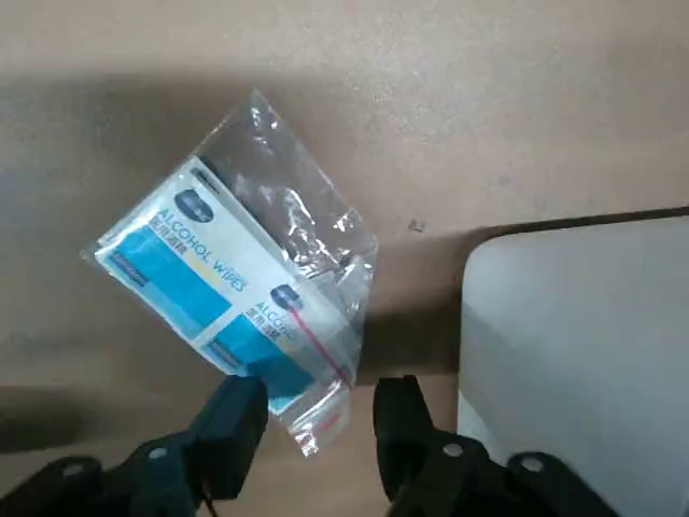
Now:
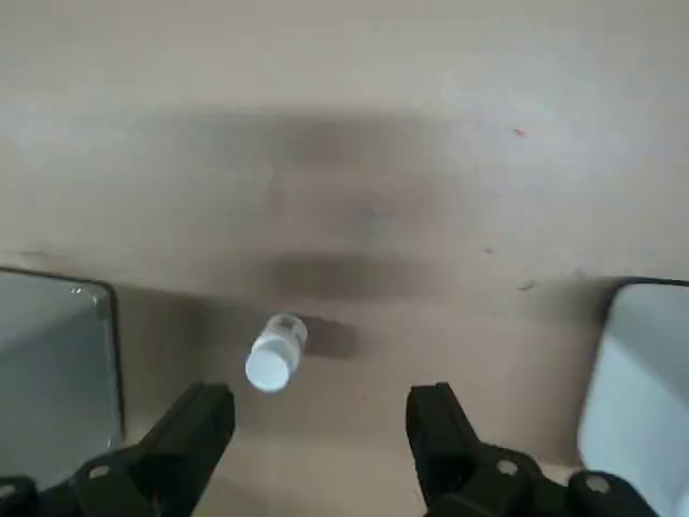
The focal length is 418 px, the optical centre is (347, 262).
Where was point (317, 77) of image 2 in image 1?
out of view
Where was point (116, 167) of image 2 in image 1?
out of view
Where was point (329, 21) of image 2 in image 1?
out of view
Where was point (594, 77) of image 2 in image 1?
out of view
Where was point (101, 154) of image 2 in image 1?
out of view
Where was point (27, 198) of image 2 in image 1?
out of view
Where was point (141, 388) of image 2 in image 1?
out of view
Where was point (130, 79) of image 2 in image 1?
out of view
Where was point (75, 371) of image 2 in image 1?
out of view
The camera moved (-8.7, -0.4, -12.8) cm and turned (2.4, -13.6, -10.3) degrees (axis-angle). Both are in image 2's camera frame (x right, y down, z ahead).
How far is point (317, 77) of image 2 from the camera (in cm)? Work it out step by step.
Same point in image 1: out of view, so can't triangulate
Estimated depth ≈ 27.0 cm
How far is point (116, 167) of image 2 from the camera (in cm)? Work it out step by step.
Same point in image 1: out of view, so can't triangulate
Estimated depth ≈ 30.7 cm
